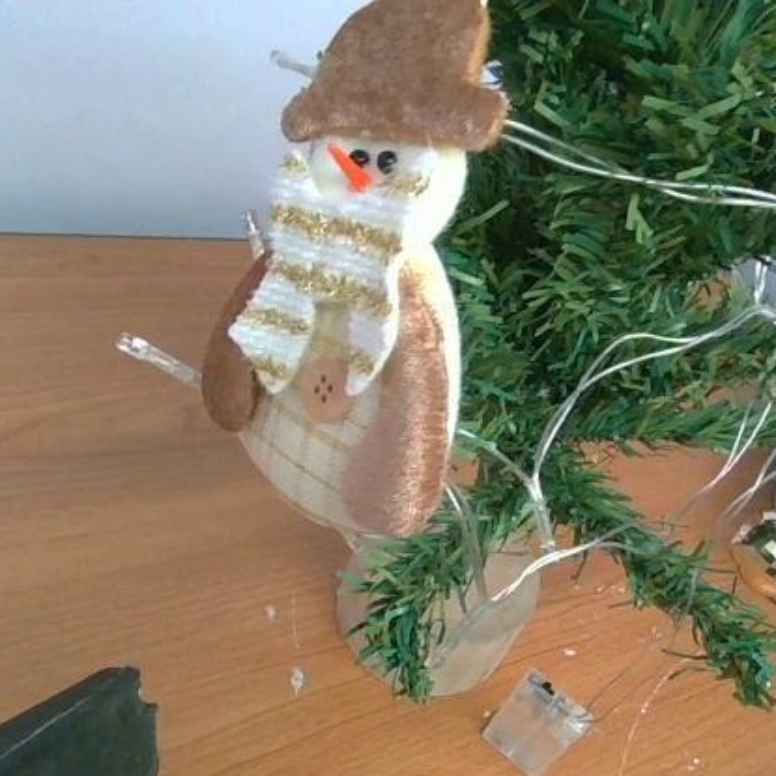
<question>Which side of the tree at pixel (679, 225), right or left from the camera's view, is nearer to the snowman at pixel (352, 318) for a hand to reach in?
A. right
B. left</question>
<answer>B.</answer>
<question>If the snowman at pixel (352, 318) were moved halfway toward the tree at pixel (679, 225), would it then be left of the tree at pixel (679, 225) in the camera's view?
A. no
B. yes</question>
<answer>B.</answer>
